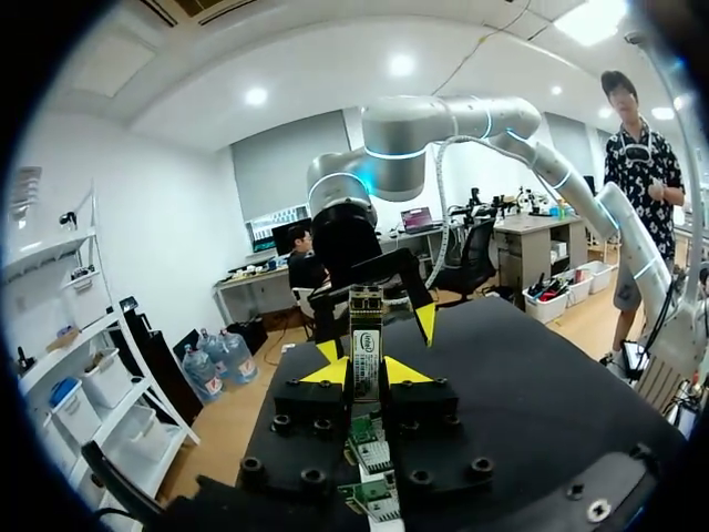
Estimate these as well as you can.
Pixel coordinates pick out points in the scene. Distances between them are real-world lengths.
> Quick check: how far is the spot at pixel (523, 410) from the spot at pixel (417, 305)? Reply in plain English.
Straight-line distance, the spot at pixel (523, 410) to the spot at pixel (417, 305): 0.9 ft.
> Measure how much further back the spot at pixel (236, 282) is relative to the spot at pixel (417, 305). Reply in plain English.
The spot at pixel (236, 282) is farther from the camera than the spot at pixel (417, 305) by 6.9 ft.
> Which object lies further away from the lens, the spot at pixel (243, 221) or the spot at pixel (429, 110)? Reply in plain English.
Between the spot at pixel (243, 221) and the spot at pixel (429, 110), the object deeper in the scene is the spot at pixel (243, 221).
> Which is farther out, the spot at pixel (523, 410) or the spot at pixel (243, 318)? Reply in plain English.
In this photo, of the spot at pixel (523, 410) and the spot at pixel (243, 318), the more distant one is the spot at pixel (243, 318).
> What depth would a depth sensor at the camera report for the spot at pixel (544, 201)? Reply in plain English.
The photo places the spot at pixel (544, 201) at a depth of 7.4 ft.
